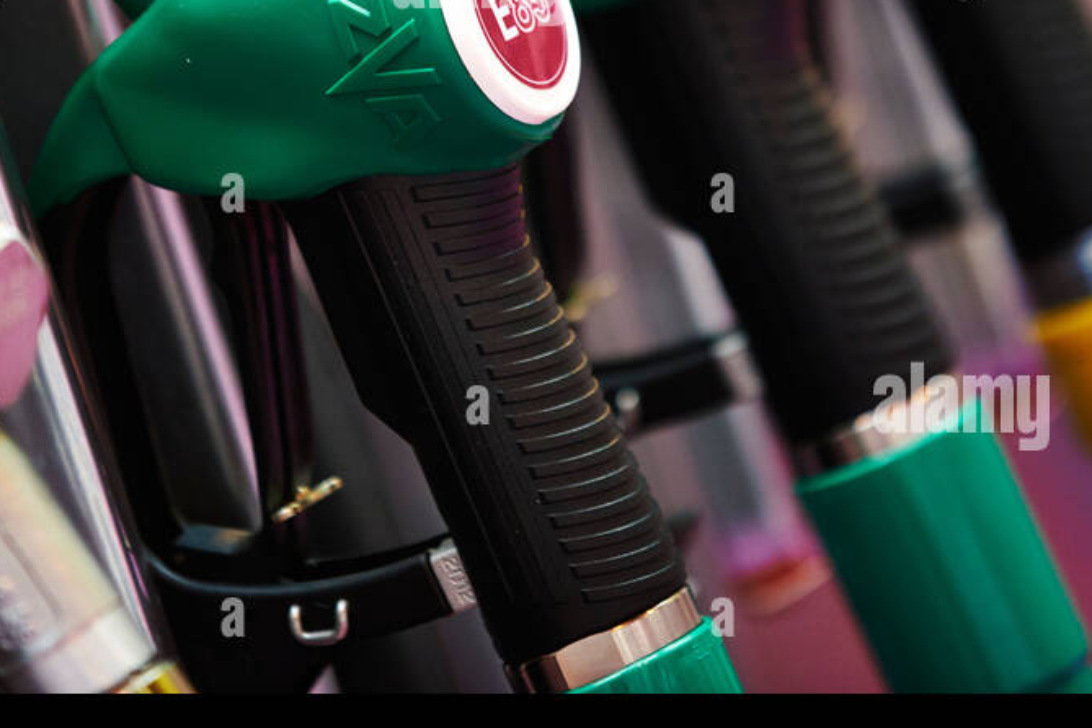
how far away is the black rubber grip at x=492, y=400 from the camera in this shot
Roughly is fine.
Answer:
597 mm.
How far away from the viewer does the green fuel nozzle at x=676, y=25 sit? Roughly is fine.
Answer:
686 mm.
Which one is farther, camera-wise: the fuel nozzle at x=324, y=118 or pixel x=955, y=606?
Answer:
Pixel x=955, y=606.
How much distance separates the camera from pixel x=265, y=384? Roughly is fine.
Answer:
625 mm.
Pixel x=343, y=594 — depth? Roughly is fine.
Answer:
624 mm.
Compute the norm of the vector from the green fuel nozzle at x=676, y=25 to pixel x=343, y=594. Roughly is fine.
Answer:
153 mm.
From the camera, how far is pixel x=511, y=358? Roughly is fine.
Answer:
600 mm.
